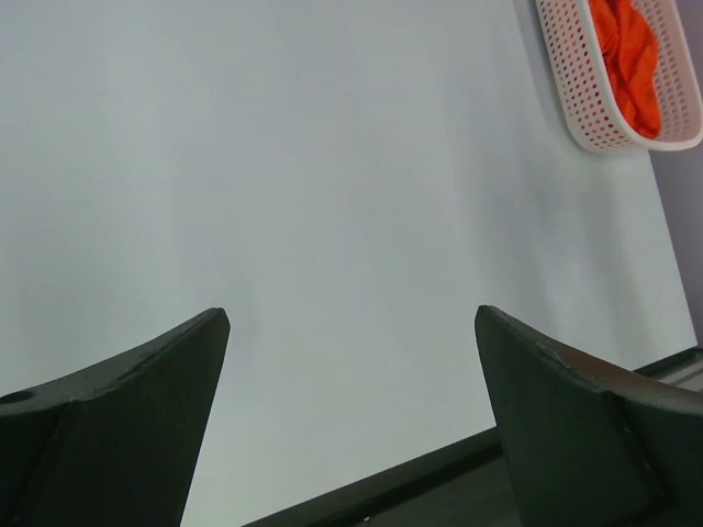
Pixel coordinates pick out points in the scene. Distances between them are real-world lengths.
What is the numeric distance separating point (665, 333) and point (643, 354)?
72 millimetres

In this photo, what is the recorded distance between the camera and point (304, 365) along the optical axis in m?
0.399

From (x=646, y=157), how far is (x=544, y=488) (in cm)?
81.0

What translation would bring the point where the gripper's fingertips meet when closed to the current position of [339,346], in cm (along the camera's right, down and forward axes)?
(-1.0, 6.5, 26.8)

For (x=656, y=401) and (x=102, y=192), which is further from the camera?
(x=102, y=192)

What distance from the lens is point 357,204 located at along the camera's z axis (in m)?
0.453

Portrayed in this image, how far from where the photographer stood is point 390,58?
0.515 metres

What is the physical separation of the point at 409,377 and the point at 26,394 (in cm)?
40.2

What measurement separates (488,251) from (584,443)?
0.464m

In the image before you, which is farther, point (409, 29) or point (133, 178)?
point (409, 29)

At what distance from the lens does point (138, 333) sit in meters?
0.343

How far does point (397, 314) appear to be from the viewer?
45.2 centimetres

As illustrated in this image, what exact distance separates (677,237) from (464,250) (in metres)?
0.477

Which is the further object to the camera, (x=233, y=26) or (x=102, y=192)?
(x=233, y=26)

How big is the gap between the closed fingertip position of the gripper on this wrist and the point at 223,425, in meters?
0.265

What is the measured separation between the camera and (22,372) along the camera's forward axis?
30.6 centimetres

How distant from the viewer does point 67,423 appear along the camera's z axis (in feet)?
0.218

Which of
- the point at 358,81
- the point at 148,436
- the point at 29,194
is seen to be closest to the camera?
the point at 148,436

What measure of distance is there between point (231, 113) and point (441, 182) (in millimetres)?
248

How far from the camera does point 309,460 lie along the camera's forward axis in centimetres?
38.5

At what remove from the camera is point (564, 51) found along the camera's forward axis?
24.28 inches

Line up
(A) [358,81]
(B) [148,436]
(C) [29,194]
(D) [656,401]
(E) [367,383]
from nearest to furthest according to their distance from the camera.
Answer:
(D) [656,401] → (B) [148,436] → (C) [29,194] → (E) [367,383] → (A) [358,81]

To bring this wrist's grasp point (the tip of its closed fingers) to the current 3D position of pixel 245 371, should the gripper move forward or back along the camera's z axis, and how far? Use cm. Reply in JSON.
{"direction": "forward", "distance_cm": 22.5}

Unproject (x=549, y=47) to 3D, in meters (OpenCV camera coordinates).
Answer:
(0.299, -0.324, 0.638)

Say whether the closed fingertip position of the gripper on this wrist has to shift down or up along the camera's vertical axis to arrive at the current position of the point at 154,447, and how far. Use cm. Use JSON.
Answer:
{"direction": "down", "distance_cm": 2.4}

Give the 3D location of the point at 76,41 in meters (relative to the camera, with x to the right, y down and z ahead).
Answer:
(-0.237, -0.190, 0.365)

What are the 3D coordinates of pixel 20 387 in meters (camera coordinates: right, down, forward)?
(-0.239, 0.090, 0.304)
